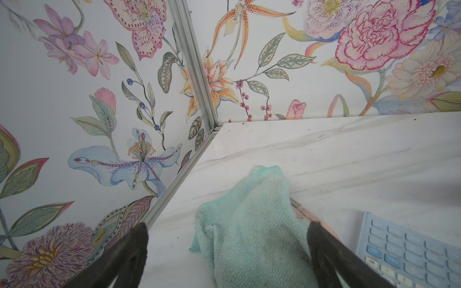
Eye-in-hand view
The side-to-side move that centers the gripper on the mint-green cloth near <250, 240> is 0.8 inches to the right.
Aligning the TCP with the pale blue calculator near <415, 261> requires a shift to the right.
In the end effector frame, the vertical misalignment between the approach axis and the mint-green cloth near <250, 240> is 2.4 inches down.
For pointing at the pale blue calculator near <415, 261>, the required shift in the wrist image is down.
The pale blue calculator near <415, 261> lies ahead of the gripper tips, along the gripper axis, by 0.8 inches.
